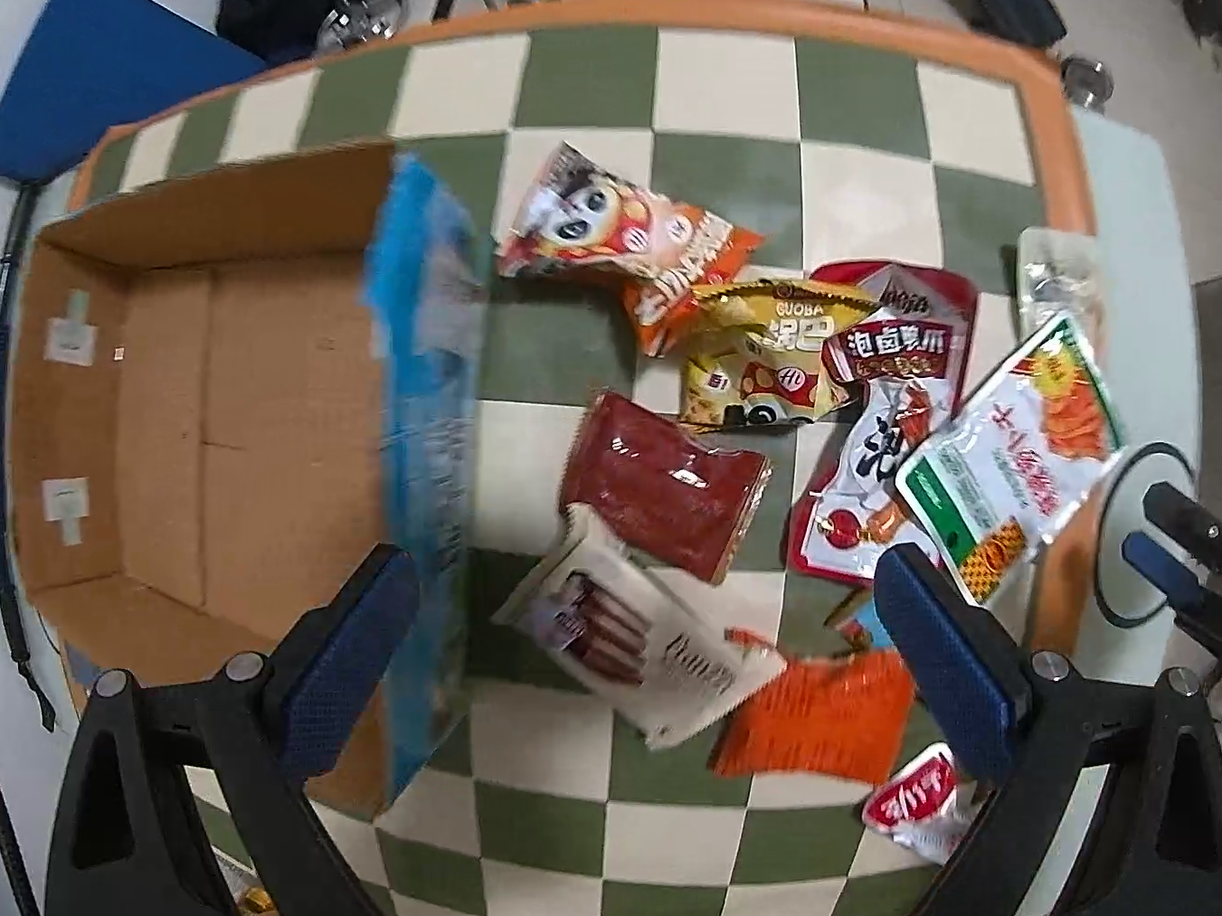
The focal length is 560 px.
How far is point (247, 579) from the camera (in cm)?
28.7
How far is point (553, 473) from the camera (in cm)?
28.9
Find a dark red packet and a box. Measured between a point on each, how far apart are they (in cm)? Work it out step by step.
Dark red packet: at (673, 495), depth: about 27.2 cm
Box: at (211, 463), depth: about 29.4 cm
Gap in the image plane: about 31.3 cm
Depth gap = 29.4 - 27.2 = 2.2 cm
Straight-line distance = sqrt(gap in the image plane^2 + depth gap^2) = sqrt(31.3^2 + 2.2^2) = 31.4 cm
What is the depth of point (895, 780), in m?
0.265
